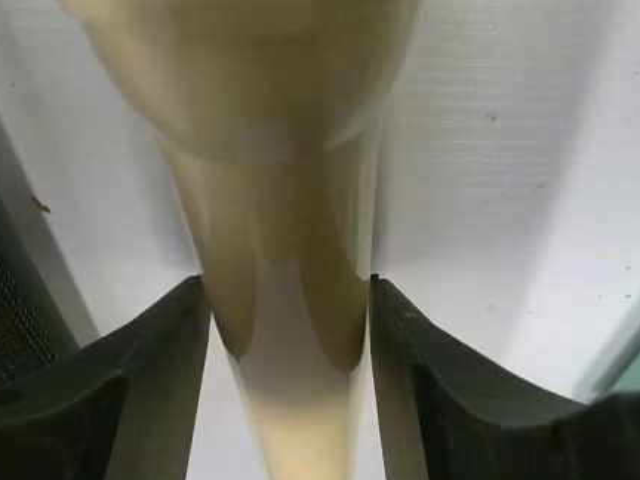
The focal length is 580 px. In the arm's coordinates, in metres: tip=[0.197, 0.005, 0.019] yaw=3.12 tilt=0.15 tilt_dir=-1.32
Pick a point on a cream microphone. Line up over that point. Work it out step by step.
Cream microphone: pixel (267, 151)
Where the gripper would land: (290, 291)
Gap right in the image: about 0.002 m
Gap up in the image: about 0.064 m
Image right, in the arm's axes = (cos(yaw), sin(yaw)) = (cos(3.12), sin(3.12)) = (-1.000, 0.022)
Image up, in the arm's axes = (-sin(yaw), cos(yaw)) = (-0.022, -1.000)
Move = gap right * image right + gap up * image up = 0.002 * (-1.000, 0.022) + 0.064 * (-0.022, -1.000) = (-0.003, -0.064) m
Goal = tip + move = (0.197, 0.005) + (-0.003, -0.064) = (0.194, -0.059) m
Length of the move = sqrt((-0.003)^2 + (-0.064)^2) = 0.064 m
Lined up before moving (within 0.02 m)? 0.064 >= 0.02, so no
